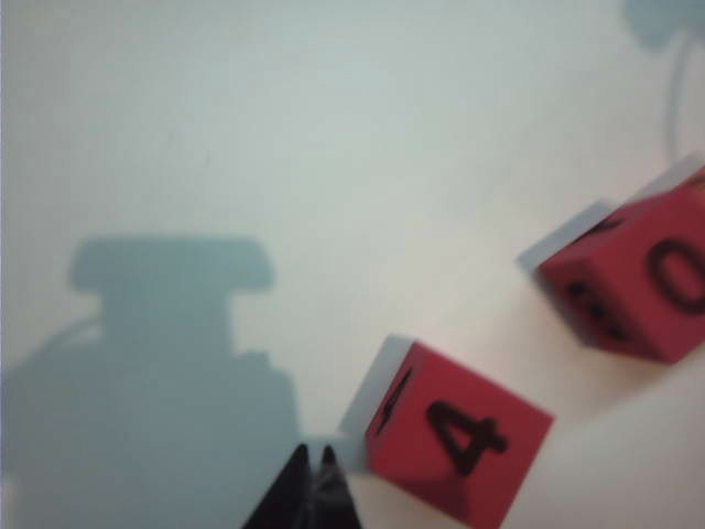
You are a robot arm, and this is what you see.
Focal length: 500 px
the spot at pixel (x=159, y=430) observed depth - 0.229 m
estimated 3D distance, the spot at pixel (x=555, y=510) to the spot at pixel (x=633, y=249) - 0.125 m
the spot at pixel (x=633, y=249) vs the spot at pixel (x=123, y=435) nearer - the spot at pixel (x=633, y=249)
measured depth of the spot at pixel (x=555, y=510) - 0.229 m
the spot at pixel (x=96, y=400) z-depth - 0.229 m
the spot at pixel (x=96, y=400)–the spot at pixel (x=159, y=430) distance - 0.032 m
